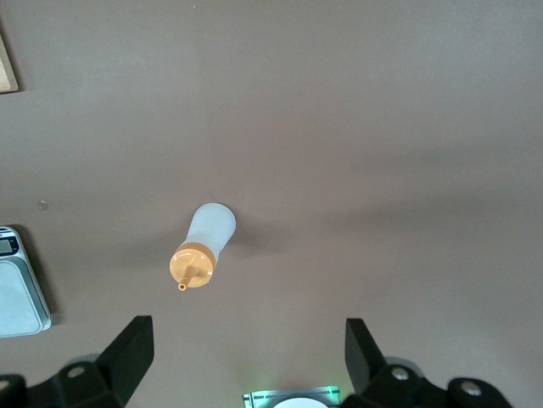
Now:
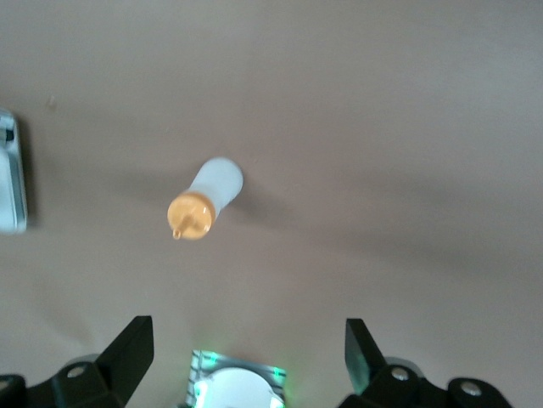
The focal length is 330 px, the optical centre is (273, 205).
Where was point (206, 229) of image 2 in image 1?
[209, 273]
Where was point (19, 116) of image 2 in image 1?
[18, 226]
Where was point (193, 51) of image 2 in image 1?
[152, 117]
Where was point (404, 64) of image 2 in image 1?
[343, 65]
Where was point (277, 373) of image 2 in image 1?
[330, 392]
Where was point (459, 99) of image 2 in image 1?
[405, 78]
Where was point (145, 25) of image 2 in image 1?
[104, 108]
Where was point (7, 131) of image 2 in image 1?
[10, 242]
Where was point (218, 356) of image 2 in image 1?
[268, 392]
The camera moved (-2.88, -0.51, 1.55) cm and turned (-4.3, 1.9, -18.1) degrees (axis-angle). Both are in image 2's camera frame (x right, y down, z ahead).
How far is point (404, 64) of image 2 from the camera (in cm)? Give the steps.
Same point in image 1: (343, 65)
Lens distortion: small
Corrected for the turn = (343, 65) rotated by (4.3, -1.9, 18.1) degrees = (379, 65)
Disparity in x = 379 − 404 = -25 px
Pixels from centre = 379 − 273 = 106 px
Depth = (focal length × move right − pixels from centre × move ahead) / disparity = (330 × (-2.88) − 106 × 1.55) / (-25) = (-950.4 − 164.3) / (-25) = -1114.7 / (-25) = 44.6 cm
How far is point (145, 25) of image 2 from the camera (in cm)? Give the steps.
Same point in image 1: (104, 108)
Lens distortion: small
Corrected for the turn = (104, 108) rotated by (4.3, -1.9, 18.1) degrees = (129, 27)
Disparity in x = 129 − 145 = -16 px
Pixels from centre = 129 − 273 = -144 px
Depth = (focal length × move right − pixels from centre × move ahead) / disparity = (330 × (-2.88) − (-144) × 1.55) / (-16) = (-950.4 − (-223.2)) / (-16) = -727.2 / (-16) = 45.5 cm
